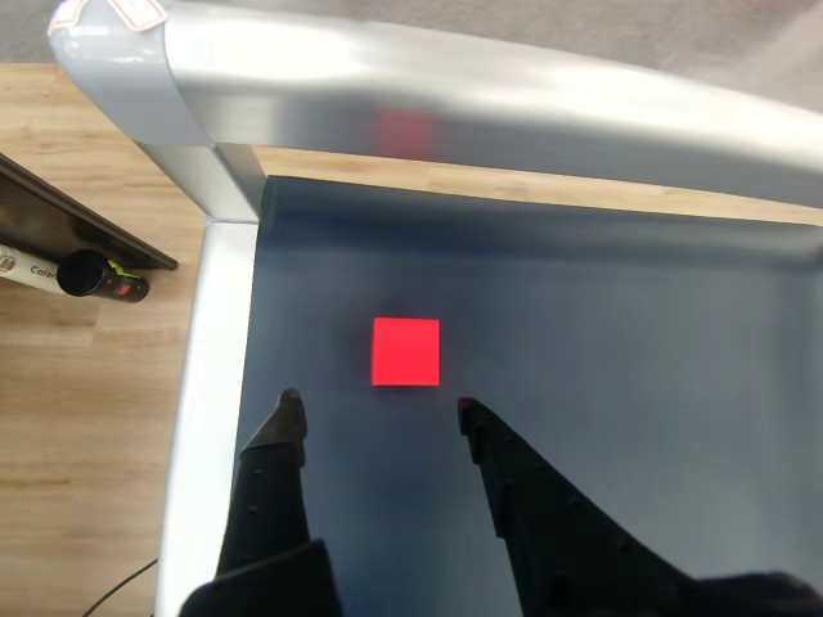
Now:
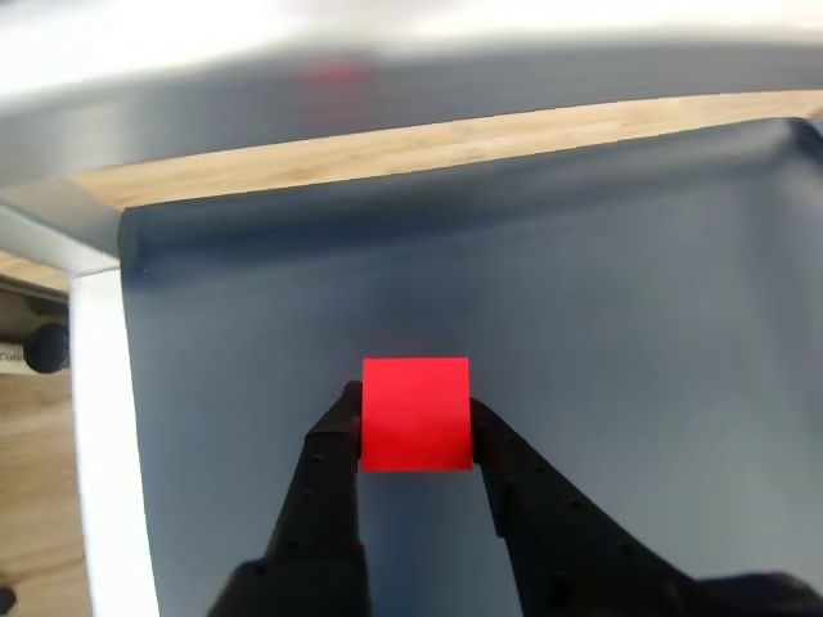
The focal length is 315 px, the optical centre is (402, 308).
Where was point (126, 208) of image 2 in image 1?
[269, 176]
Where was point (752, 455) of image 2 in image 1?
[737, 506]
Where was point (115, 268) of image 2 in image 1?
[254, 222]
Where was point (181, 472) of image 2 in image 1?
[274, 400]
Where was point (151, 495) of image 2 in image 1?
[246, 413]
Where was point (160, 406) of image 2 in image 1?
[267, 343]
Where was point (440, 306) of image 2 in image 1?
[505, 317]
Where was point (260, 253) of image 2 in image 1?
[369, 239]
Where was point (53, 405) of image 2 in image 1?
[67, 327]
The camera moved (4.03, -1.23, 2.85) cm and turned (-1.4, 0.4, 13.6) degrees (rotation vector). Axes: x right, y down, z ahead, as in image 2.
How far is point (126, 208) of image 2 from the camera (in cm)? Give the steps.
Match in image 1: (269, 176)
Lens distortion: small
Corrected for the turn = (269, 176) rotated by (1.4, -0.4, -13.6) degrees = (237, 202)
Parallax in x = 237 - 126 = 111 px
Pixels from centre = 237 - 402 = -165 px
Depth = (focal length * move right - pixels from centre * move ahead) / parallax = (315 * 4.03 - (-165) * 2.85) / 111 = (1269.45 - (-470.25)) / 111 = 1739.7 / 111 = 15.7 cm
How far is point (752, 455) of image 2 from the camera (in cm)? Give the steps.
Match in image 1: (737, 506)
Lens distortion: small
Corrected for the turn = (737, 506) rotated by (1.4, -0.4, -13.6) degrees = (764, 412)
Parallax in y = 412 - 455 = -43 px
Pixels from centre = 412 - 308 = 104 px
Depth = (focal length * move down - pixels from centre * move ahead) / parallax = (315 * (-1.23) - 104 * 2.85) / (-43) = (-387.45 - 296.4) / (-43) = -683.85 / (-43) = 15.9 cm
